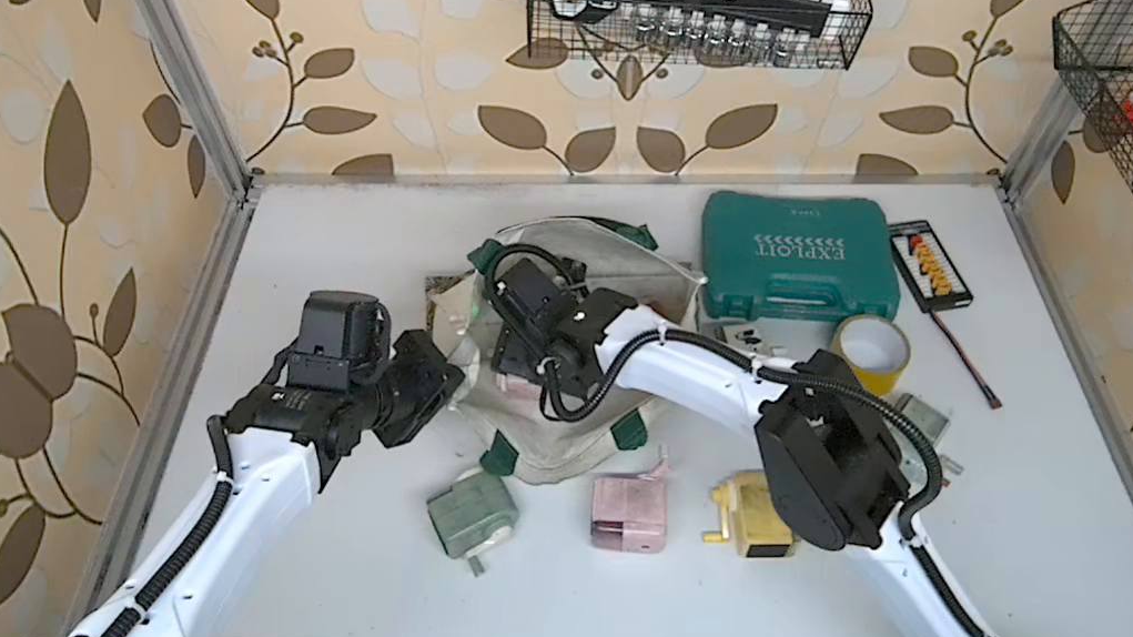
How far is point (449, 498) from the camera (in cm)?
85.7
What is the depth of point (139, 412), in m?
1.028
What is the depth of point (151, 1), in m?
1.000
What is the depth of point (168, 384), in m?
1.064
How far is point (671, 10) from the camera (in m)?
0.886
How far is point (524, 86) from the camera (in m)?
1.124
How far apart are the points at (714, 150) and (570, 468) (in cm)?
56.5
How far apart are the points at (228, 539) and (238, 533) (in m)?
0.006
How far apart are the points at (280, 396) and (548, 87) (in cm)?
65.0
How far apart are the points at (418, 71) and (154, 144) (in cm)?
35.3
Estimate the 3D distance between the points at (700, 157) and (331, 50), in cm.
54.3
